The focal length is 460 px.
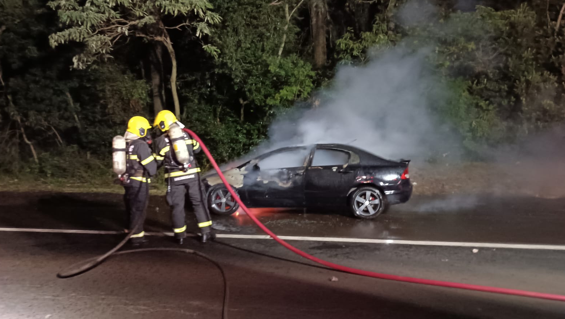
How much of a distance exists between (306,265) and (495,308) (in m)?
2.17

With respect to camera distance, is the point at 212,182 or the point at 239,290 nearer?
the point at 239,290

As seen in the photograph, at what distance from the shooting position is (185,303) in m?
4.72

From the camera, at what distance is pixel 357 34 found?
1473 cm

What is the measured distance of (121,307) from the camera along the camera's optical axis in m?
4.66

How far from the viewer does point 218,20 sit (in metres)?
12.1

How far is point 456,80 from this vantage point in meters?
13.0

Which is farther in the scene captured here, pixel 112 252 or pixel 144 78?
pixel 144 78

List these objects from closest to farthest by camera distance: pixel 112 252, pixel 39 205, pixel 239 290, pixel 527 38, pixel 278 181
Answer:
1. pixel 239 290
2. pixel 112 252
3. pixel 278 181
4. pixel 39 205
5. pixel 527 38

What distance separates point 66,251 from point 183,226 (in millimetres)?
1663

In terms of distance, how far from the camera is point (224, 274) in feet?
17.8

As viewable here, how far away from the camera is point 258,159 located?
8.21m

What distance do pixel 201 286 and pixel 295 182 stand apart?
3.26 meters

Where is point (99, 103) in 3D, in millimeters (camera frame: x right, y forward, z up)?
(-5790, 14599, 1785)

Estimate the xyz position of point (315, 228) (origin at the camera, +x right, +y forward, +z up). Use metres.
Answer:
(0.53, 7.44, -1.11)

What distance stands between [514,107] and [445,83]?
2.36 meters

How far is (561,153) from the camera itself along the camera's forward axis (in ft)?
43.9

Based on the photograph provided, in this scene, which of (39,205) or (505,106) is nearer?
(39,205)

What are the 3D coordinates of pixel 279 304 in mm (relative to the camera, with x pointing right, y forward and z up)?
(-35, 4645, -1453)

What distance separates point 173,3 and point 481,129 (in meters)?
8.92

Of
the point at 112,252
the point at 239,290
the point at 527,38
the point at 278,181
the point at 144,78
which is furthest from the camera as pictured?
the point at 144,78

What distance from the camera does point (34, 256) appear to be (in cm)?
630

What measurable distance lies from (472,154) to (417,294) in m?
9.55
